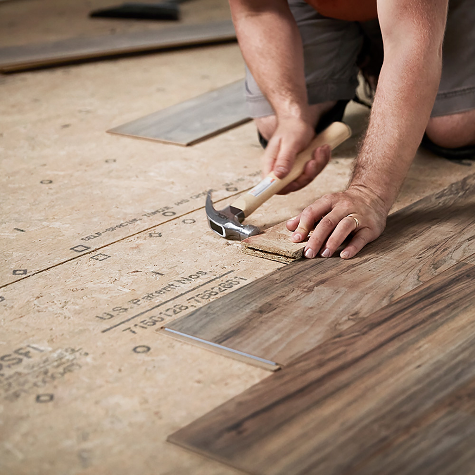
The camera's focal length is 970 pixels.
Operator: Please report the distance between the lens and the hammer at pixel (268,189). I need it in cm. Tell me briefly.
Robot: The z-distance from the camera to the hammer at pixel (268,189) is 181.0 cm.
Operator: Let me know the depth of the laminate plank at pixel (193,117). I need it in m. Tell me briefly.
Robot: The laminate plank at pixel (193,117) lies at roughly 2.513 m from the camera.
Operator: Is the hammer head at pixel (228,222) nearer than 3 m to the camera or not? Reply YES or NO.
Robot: YES.
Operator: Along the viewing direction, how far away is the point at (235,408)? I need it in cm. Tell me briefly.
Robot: Looking through the camera, the point at (235,408) is about 134.7 cm away.
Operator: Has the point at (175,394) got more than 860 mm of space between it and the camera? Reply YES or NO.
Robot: YES.
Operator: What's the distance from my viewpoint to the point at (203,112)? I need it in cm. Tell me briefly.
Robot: From the lens, the point at (203,112) is about 255.1 cm away.
